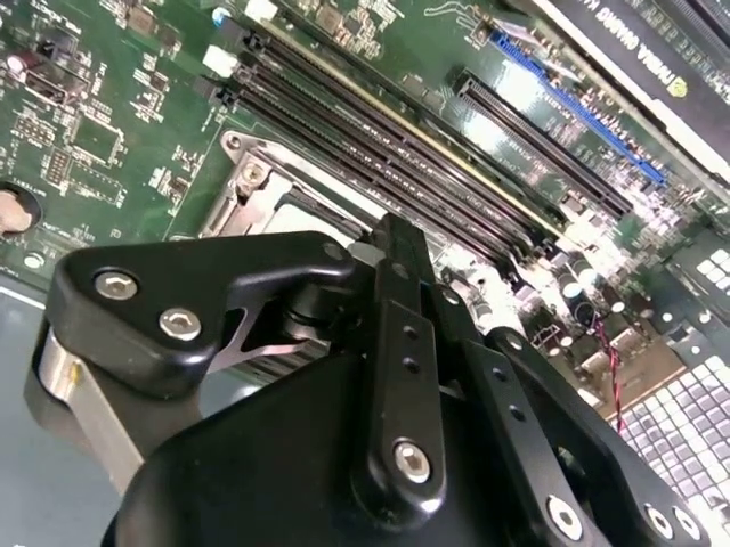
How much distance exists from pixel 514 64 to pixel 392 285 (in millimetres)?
103

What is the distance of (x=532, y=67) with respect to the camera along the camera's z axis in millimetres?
153

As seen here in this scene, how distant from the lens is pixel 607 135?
17.3 centimetres

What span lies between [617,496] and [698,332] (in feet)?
0.517

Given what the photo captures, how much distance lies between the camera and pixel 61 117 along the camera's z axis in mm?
170

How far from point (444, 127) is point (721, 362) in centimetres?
15.1

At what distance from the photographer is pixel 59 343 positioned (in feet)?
0.236

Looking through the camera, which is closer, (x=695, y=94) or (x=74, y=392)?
(x=74, y=392)

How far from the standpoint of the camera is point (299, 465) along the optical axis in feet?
0.204

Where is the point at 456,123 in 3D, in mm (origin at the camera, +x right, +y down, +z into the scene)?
(36, -56, 172)

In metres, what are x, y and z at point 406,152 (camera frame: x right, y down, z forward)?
(0.017, -0.046, 0.175)

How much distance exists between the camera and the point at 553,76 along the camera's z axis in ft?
0.455

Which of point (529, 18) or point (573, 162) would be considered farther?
point (573, 162)

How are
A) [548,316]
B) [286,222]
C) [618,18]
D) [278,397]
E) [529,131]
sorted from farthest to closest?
[548,316] → [286,222] → [529,131] → [618,18] → [278,397]

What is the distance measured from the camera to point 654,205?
192 millimetres

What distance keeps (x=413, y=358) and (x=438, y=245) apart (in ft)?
0.405

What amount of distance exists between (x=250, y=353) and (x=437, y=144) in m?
0.113

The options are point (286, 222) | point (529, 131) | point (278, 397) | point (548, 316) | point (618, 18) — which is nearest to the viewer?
point (278, 397)

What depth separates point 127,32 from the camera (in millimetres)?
154

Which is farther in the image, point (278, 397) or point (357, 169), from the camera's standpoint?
point (357, 169)

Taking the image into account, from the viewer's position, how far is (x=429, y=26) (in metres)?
0.154

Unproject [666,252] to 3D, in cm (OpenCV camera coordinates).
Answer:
(13.9, -0.9, 20.6)

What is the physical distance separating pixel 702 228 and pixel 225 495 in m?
0.226
